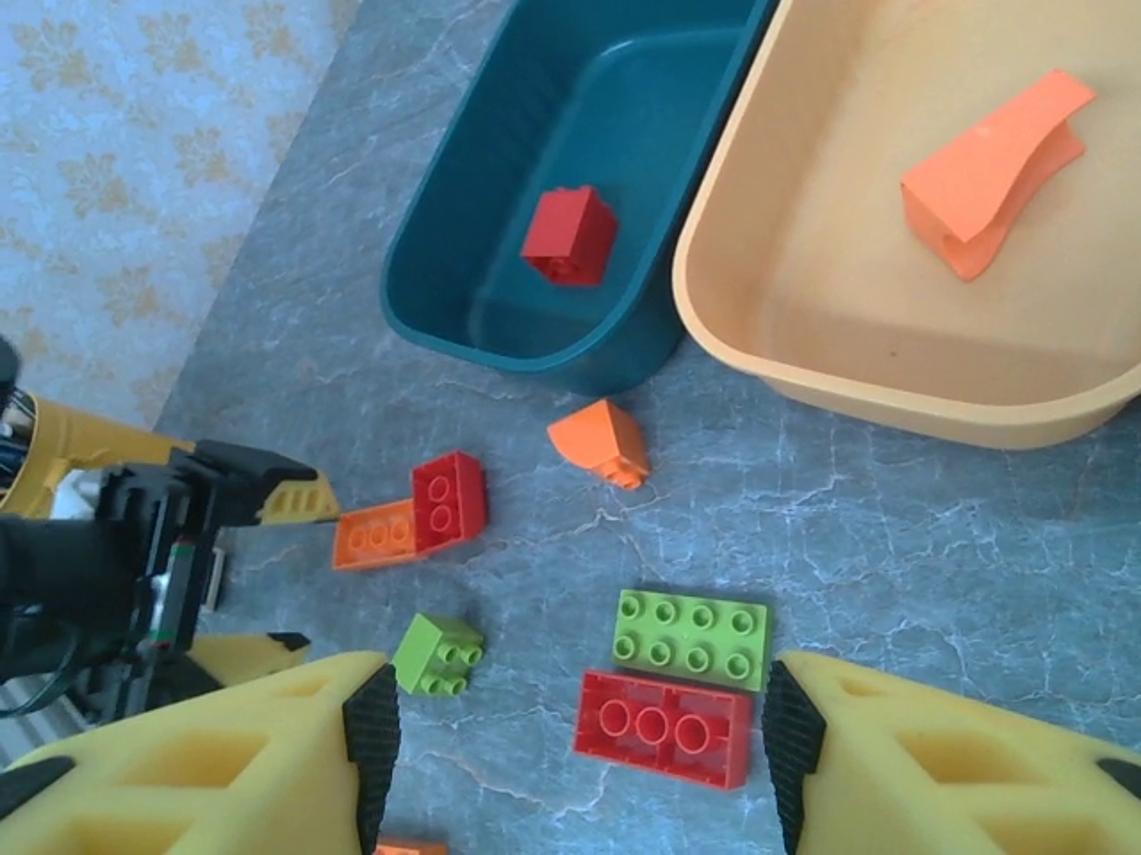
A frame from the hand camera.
- How wide should I open the fingers to get around the red cube at (x=571, y=237)?
(A) 2.1 cm
(B) 4.4 cm
- B
- Work out how far the green brick at (x=694, y=635) is from the camera's viewpoint.
(A) 27.5 cm
(B) 12.5 cm
(C) 18.5 cm
(D) 40.7 cm
- A
- When you look at this photo, can you tell me which of the two, the red cube at (x=571, y=237) or the orange wedge at (x=990, y=170), is positioned farther away from the camera that took it?
(A) the red cube
(B) the orange wedge
- A
- Range to the long red brick at (x=660, y=727)?
(A) 5.8 cm
(B) 2.7 cm
(C) 26.3 cm
(D) 12.3 cm
- C
- Please estimate how far the red cube at (x=571, y=237) lies from the orange wedge at (x=990, y=170).
(A) 18.2 cm
(B) 10.7 cm
(C) 6.3 cm
(D) 30.9 cm
- A
